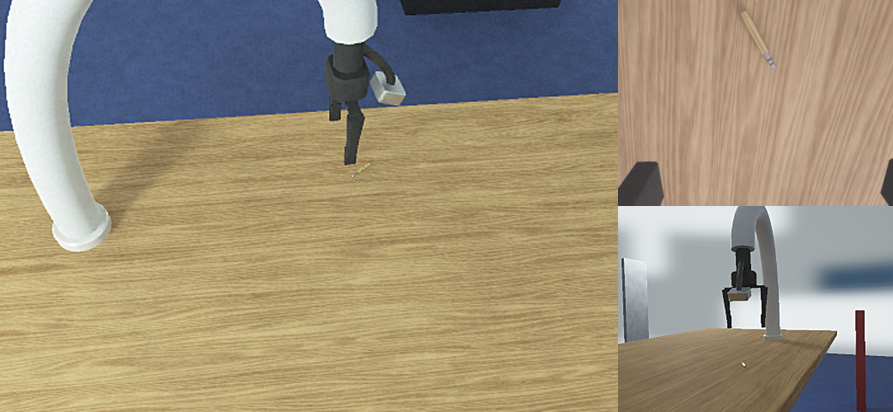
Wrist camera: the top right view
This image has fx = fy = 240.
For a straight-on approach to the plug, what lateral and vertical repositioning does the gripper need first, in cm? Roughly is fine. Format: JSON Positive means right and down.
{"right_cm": 0, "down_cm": -4}
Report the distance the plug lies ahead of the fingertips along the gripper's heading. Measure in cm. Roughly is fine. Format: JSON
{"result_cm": 9}
